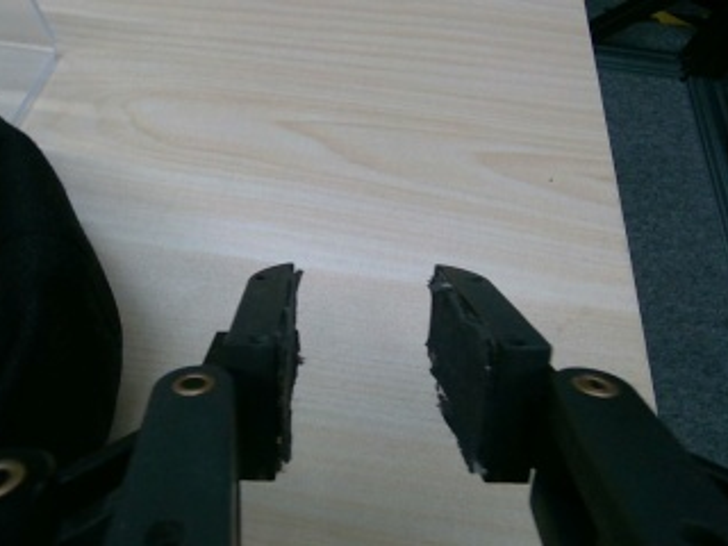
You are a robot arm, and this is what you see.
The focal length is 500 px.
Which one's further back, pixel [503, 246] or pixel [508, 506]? pixel [503, 246]
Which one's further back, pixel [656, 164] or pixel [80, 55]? pixel [656, 164]
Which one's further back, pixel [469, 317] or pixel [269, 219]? pixel [269, 219]
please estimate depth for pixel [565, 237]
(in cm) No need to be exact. 20
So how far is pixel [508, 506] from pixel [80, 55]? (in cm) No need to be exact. 26
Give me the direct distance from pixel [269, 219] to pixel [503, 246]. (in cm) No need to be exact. 9
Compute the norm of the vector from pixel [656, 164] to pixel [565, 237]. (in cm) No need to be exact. 116
